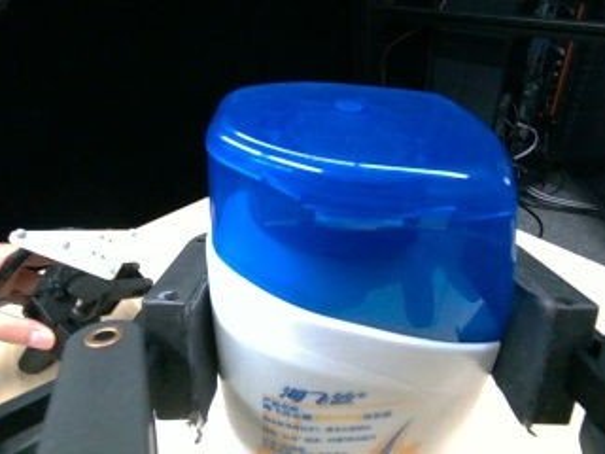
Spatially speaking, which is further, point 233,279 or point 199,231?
point 199,231

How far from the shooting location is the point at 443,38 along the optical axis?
1275 millimetres

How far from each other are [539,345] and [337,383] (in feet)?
0.12

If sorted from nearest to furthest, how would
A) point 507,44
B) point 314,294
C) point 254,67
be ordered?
1. point 314,294
2. point 254,67
3. point 507,44

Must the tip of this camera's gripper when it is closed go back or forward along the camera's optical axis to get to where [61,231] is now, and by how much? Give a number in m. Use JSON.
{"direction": "forward", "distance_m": 0.196}

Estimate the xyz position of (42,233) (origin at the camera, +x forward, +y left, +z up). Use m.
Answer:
(0.296, 0.187, -0.005)

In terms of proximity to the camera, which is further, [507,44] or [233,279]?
[507,44]

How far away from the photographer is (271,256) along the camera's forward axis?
62mm

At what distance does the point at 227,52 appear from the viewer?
1.00 meters

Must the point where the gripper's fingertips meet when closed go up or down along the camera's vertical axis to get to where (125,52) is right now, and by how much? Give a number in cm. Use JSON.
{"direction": "up", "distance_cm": 36.2}

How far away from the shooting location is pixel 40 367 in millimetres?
381

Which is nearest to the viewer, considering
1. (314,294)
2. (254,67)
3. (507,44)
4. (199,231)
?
(314,294)

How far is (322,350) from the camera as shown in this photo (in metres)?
0.07

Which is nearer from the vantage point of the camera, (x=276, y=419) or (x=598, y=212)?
(x=276, y=419)

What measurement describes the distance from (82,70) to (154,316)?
2.913 feet

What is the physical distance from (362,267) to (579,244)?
166.6 cm

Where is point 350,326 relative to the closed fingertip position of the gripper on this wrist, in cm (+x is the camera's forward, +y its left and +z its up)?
(-4.8, 0.3, -0.9)

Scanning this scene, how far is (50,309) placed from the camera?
31.3 centimetres

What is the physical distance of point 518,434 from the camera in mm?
301

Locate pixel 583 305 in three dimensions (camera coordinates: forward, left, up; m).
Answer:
(0.067, -0.047, -0.013)

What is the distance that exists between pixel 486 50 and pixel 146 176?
3.347 ft

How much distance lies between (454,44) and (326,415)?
1.41 metres

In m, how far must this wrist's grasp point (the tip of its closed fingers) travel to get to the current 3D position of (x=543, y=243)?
0.45

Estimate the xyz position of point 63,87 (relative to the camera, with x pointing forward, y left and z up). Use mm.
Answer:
(786, 457, 266)

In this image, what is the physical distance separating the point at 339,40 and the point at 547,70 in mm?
882

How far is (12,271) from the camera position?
33.2cm

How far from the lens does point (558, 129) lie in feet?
5.32
